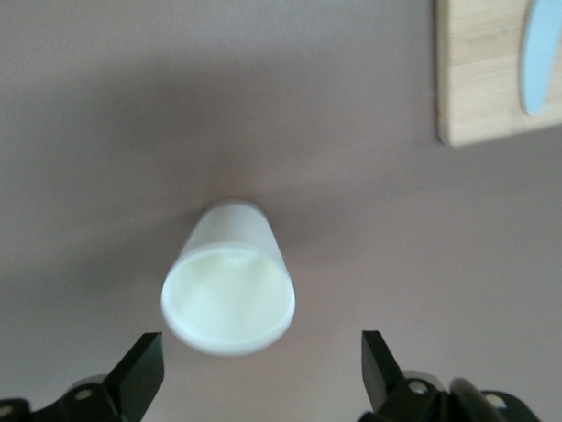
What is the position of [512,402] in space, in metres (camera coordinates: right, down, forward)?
(0.062, 0.052, 0.094)

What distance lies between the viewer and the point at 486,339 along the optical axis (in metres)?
0.36

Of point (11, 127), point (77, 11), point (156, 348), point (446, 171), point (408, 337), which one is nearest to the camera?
point (156, 348)

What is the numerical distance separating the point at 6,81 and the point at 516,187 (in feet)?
1.21

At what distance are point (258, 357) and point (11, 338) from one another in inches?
8.40

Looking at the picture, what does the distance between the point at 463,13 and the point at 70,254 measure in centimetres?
32.3

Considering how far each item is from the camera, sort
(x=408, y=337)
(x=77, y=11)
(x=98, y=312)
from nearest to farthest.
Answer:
(x=77, y=11) < (x=98, y=312) < (x=408, y=337)

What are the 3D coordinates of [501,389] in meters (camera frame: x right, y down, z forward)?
(0.249, 0.201, 0.393)

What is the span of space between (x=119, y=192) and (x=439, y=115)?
0.765 ft

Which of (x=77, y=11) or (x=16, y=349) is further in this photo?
(x=16, y=349)

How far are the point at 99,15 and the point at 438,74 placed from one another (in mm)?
216

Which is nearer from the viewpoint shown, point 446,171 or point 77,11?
point 77,11

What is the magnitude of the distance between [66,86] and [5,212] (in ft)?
0.35

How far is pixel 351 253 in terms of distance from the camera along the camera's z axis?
0.30 metres

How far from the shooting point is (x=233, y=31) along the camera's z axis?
21.7cm

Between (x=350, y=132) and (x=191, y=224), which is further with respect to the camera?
(x=191, y=224)

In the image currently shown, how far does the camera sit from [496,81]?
23.5 cm

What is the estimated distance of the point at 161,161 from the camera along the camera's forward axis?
0.814ft

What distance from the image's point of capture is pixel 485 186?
0.916ft

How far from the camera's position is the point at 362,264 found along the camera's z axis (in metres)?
0.30

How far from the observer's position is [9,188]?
0.810ft

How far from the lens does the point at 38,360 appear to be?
31.5cm

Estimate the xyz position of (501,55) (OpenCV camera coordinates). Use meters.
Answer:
(0.145, -0.102, 0.229)
